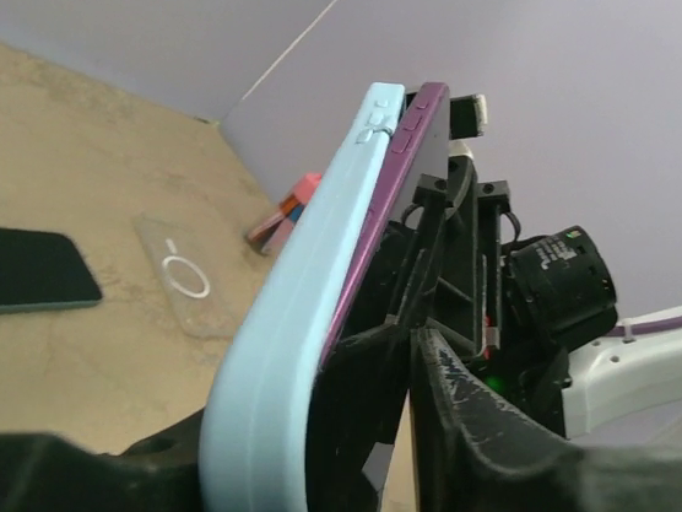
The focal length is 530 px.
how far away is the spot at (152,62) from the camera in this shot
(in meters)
~0.775 meters.
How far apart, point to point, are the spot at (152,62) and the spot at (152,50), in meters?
~0.020 meters.
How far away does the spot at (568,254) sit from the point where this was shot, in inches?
~12.0 inches.
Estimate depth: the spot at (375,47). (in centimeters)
~84.3 centimeters.
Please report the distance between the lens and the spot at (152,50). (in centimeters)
~75.9 centimeters.
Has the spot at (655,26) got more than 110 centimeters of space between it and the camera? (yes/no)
No.
